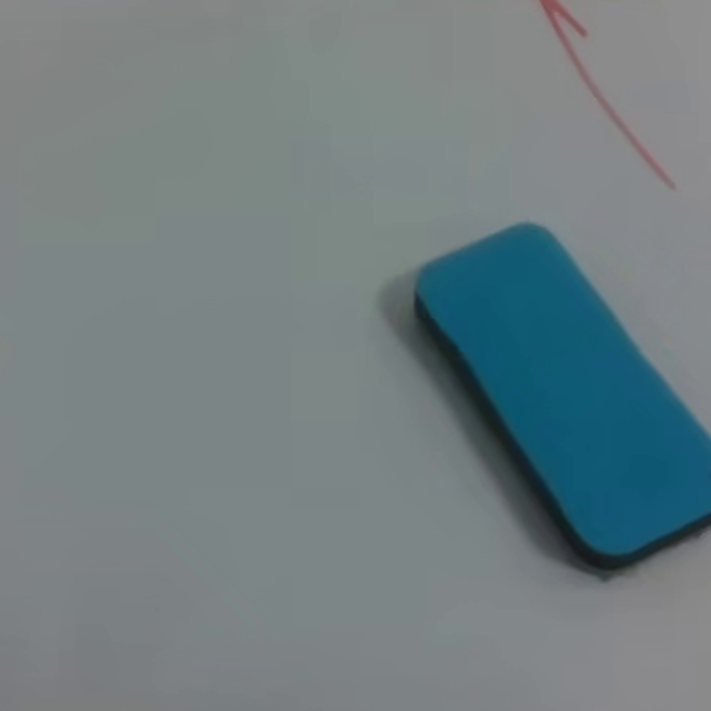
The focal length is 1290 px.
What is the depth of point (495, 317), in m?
0.382
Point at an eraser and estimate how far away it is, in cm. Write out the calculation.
Position in the image: (576, 395)
Edges: (476, 243), (674, 539)
Size in pixels = sqrt((674 - 476)^2 + (539 - 243)^2) = 356 px
Actual size ≈ 10.4 cm
Depth = focal length * actual size / size in pixels = 1290 * 10.4 / 356 = 37.7 cm
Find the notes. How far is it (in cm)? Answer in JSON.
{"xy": [546, 3], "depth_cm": 44.9}
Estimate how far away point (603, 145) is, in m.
0.423
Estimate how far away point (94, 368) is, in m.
0.400
